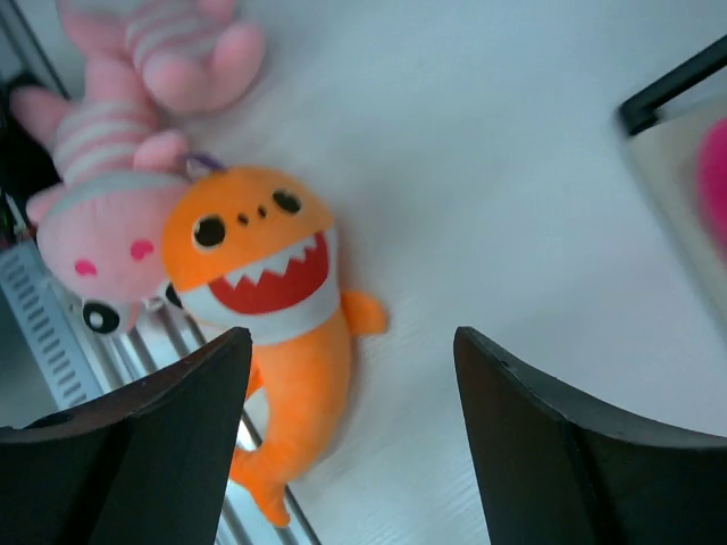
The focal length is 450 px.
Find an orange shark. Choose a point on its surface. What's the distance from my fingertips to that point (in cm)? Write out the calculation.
Where the fingertips would meet: at (352, 336), depth ≈ 14.9 cm
Orange shark: at (251, 244), depth ≈ 24.9 cm
Forward = object depth − fingertip depth = 24.9 − 14.9 = 10.0 cm
Right of the fingertips ≈ -5.9 cm
Down from the fingertips ≈ -3.8 cm
Straight-line distance = √(forward² + right² + down²) = √(10.0² + (-5.9)² + (-3.8)²) = 12.2 cm
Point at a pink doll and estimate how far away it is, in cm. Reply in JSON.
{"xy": [99, 220], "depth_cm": 28.3}
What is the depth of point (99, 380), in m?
0.350
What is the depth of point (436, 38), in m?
0.353
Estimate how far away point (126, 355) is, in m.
0.351
